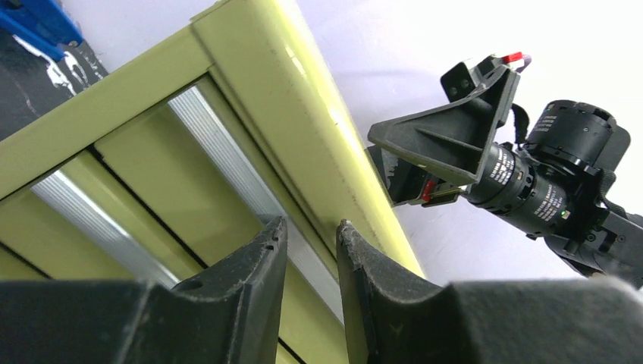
The lateral shift required before the jaws line up with the blue stapler is 0.226 m left.
